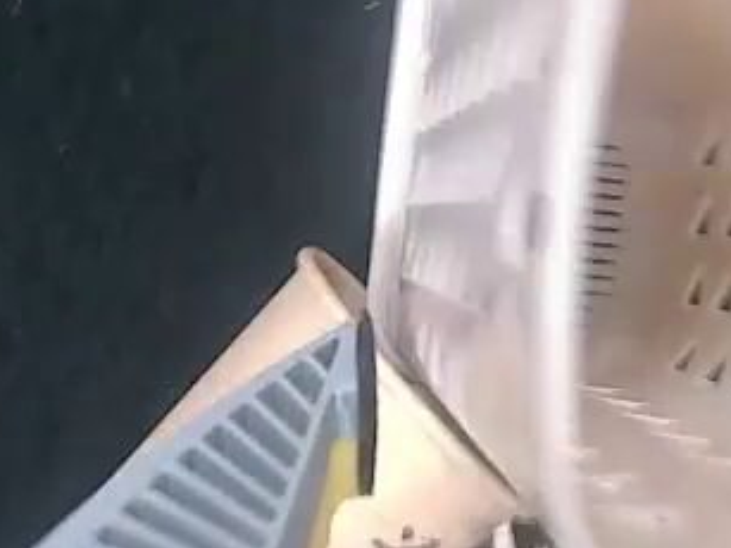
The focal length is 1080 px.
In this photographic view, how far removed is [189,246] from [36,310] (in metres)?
0.04

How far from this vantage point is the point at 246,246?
26.2 centimetres

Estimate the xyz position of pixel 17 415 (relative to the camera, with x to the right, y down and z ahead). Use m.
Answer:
(-0.078, 0.032, 0.261)

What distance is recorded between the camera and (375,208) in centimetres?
26.2

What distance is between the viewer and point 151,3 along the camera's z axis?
25.6 cm

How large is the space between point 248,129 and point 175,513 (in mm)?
169

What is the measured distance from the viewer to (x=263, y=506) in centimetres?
10.2

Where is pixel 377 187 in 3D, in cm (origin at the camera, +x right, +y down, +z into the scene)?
(0.3, -2.1, 26.3)

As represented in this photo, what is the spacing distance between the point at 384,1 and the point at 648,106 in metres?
0.07

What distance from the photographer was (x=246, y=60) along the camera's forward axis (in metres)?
0.26

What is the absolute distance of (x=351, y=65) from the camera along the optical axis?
26.0 cm

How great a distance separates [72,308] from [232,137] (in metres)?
0.05

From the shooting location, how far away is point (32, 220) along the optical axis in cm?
25.8

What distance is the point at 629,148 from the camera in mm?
248

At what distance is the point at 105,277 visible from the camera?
10.23 inches

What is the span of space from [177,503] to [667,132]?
7.00 inches

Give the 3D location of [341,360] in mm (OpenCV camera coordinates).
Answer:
(-3, 10, 124)

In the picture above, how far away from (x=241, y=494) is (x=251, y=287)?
0.16 metres
